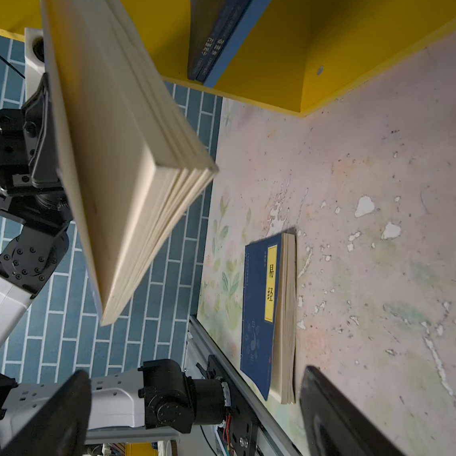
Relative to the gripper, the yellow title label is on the right.
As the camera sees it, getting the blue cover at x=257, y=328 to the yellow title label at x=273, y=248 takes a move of 17 mm right, 106 mm up and 18 mm back.
